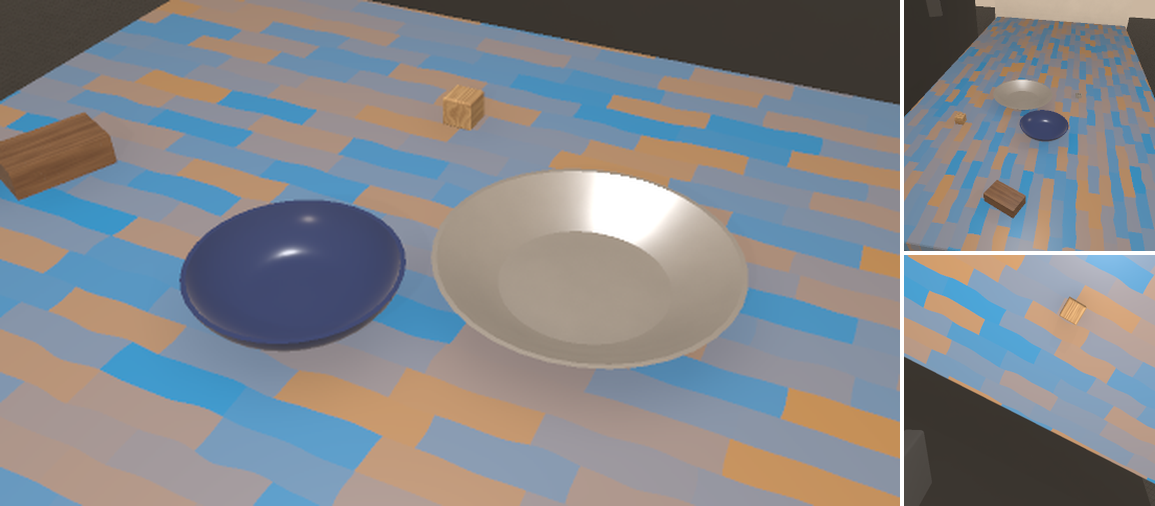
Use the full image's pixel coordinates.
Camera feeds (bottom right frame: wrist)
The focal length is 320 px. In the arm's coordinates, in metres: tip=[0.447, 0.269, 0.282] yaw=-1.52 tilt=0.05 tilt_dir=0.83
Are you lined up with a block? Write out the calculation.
Block: pixel (1073, 311)
Spot straight below the gripper: (1069, 323)
Gap right in the picture ~ 0.004 m
Gap up in the picture ~ 0.018 m
Picture right, in the arm's axes = (cos(yaw), sin(yaw)) = (cos(-1.52), sin(-1.52)) = (0.051, -0.999)
Picture up, in the arm's axes = (-sin(yaw), cos(yaw)) = (0.999, 0.051)
Move = gap right * picture right + gap up * picture up = 0.004 * (0.051, -0.999) + 0.018 * (0.999, 0.051) = (0.018, -0.003) m
Target = tip + move = (0.447, 0.269) + (0.018, -0.003) = (0.465, 0.266) m
Length of the move = sqrt(0.018**2 + (-0.003)**2) = 0.018 m
Lined up (within 0.02 m)? 0.018 < 0.02, so yes
